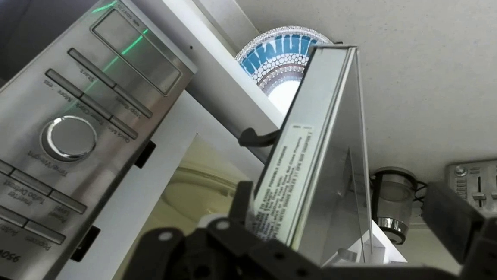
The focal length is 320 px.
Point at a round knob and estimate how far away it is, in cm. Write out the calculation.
Location: (70, 133)
Endpoints: (69, 116), (69, 160)
Apparent span = 160 - 116 = 44 px
Physical span: about 2.8 cm
Distance = focal length * physical span / apparent span = 320 * 2.8 / 44 = 20.4 cm
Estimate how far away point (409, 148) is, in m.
1.07
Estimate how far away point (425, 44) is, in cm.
75.8
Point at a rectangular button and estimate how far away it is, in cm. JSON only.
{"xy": [33, 227], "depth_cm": 18.6}
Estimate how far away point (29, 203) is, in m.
0.19
